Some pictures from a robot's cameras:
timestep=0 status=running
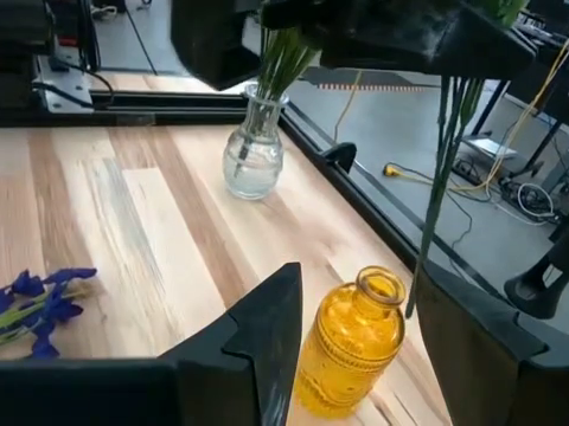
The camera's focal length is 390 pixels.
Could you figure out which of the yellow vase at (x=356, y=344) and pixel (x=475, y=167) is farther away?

pixel (x=475, y=167)

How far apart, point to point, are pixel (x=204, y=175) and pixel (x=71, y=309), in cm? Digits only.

24.0

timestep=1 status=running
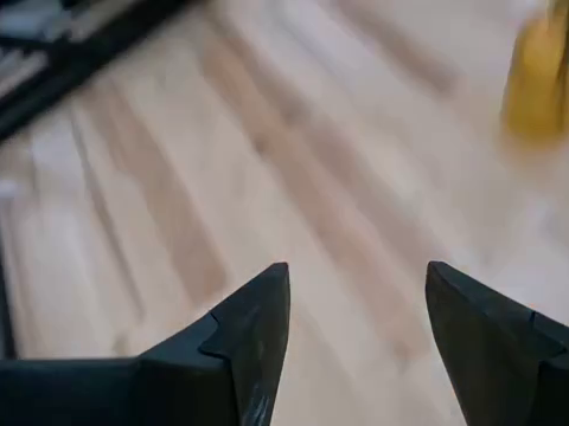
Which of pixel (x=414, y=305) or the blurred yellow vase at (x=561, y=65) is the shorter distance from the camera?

blurred yellow vase at (x=561, y=65)

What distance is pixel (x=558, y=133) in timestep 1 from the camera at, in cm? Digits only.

29.3

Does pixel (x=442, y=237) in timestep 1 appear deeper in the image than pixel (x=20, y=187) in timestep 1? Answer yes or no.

No.

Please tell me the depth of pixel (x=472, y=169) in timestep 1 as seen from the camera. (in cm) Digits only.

32.5

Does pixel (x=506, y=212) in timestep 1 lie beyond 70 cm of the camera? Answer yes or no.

No.

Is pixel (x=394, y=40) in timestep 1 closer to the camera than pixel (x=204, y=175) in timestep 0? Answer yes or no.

Yes.

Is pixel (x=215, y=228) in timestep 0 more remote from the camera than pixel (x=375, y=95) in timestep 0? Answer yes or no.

No.

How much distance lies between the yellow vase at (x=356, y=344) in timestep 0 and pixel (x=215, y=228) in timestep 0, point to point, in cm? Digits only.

24.2

